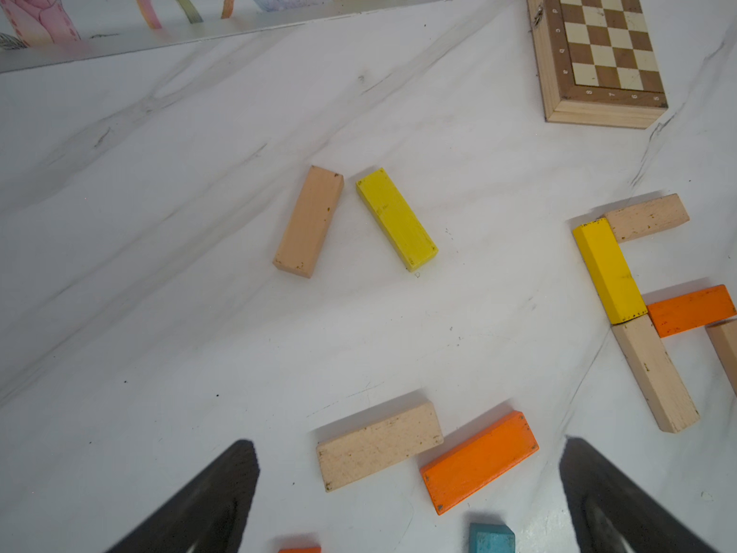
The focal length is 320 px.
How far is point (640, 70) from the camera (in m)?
0.335
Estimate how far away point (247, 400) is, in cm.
23.9
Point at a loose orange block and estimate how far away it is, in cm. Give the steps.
Position in the image: (480, 461)
Edges: (429, 493), (529, 428)
Apparent size = √((529 - 429)² + (493 - 428)²) = 119 px
Actual size ≈ 8.8 cm
Distance = focal length · actual size / apparent size = 320 · 8.8 / 119 = 23.7 cm
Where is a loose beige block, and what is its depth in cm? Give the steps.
Position in the image: (378, 447)
Edges: (321, 469), (438, 422)
Apparent size = √((438 - 321)² + (469 - 422)²) = 126 px
Actual size ≈ 8.8 cm
Distance = focal length · actual size / apparent size = 320 · 8.8 / 126 = 22.3 cm
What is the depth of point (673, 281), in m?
0.312
